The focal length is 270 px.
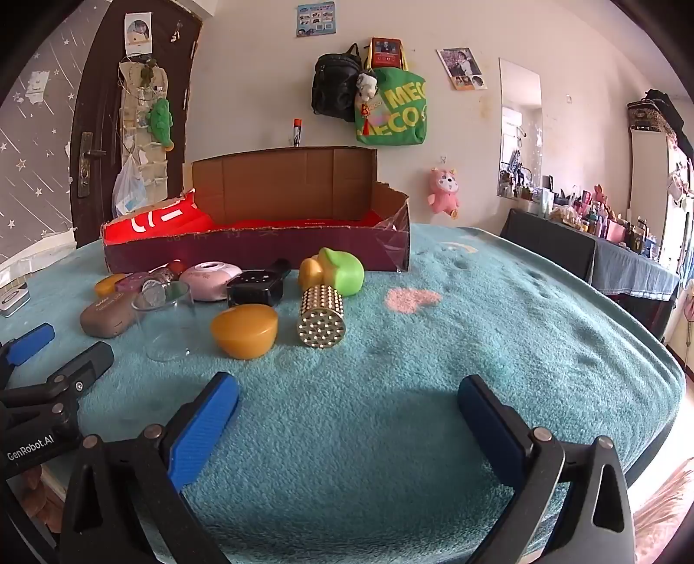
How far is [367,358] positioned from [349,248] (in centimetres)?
12.7

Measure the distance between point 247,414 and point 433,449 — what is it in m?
0.07

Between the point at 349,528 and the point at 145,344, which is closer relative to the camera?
the point at 349,528

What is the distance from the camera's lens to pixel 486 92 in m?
0.94

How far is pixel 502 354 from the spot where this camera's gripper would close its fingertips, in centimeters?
8.8

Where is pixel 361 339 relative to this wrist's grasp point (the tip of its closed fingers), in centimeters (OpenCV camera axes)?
(0.7, -1.5, 2.1)

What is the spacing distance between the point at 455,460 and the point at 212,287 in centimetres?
17.9

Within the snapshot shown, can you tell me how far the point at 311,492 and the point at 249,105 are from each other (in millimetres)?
1541

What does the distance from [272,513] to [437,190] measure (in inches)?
51.79

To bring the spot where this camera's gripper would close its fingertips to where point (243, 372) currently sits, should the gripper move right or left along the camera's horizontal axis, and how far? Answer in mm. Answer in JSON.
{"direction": "left", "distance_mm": 52}

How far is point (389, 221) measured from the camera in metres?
0.22

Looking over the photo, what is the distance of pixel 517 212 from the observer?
1132 millimetres

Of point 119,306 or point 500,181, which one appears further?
point 500,181

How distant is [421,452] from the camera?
82 mm

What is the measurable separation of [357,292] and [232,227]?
1.094 ft

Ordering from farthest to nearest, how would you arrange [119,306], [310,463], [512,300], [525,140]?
1. [525,140]
2. [512,300]
3. [119,306]
4. [310,463]

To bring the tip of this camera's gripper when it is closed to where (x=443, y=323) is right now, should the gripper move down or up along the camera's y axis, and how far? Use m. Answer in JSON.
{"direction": "up", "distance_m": 0.022}

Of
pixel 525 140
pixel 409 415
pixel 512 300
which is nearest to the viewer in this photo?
pixel 409 415

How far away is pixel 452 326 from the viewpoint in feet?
0.53

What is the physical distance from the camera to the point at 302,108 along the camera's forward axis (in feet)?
3.47

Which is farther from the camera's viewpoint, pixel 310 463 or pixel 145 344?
pixel 145 344

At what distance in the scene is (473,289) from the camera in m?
0.22

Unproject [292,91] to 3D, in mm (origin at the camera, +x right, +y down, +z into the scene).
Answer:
(-281, -1058, 1011)

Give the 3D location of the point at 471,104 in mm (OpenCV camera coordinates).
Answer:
(639, -1017, 986)

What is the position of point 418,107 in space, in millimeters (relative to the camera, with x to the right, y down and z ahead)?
(308, -845, 907)

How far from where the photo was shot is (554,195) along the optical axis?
104.8 centimetres

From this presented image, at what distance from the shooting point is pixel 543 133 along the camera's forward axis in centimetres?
99.6
